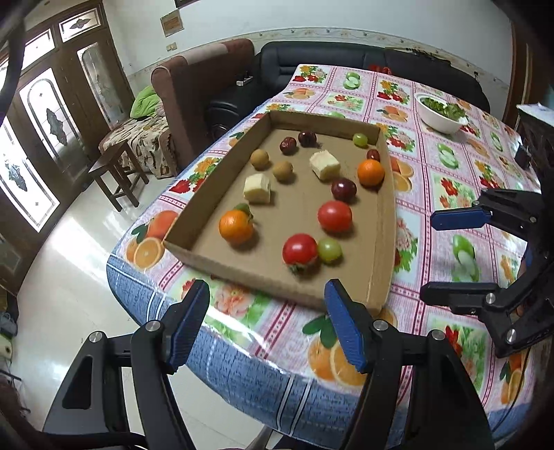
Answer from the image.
Input: Depth of pixel (428, 134) minus depth of pixel (356, 189)?
A. 33 mm B. 56 mm C. 155 mm D. 93 mm
Output: D.
Input: What's the camera's distance to pixel (287, 74)?
A. 3009 mm B. 1976 mm C. 1297 mm D. 4584 mm
Output: C.
Input: I need to know if pixel (167, 278) is closer than 380 mm to the camera.
A. No B. Yes
Output: B.
Input: Please tell me the depth of pixel (283, 74) as seen from the camera.
A. 670 mm B. 1310 mm C. 2559 mm
Output: B.
Input: Is pixel (269, 173) farther from the camera than pixel (234, 88)?
A. No B. Yes
Output: A.
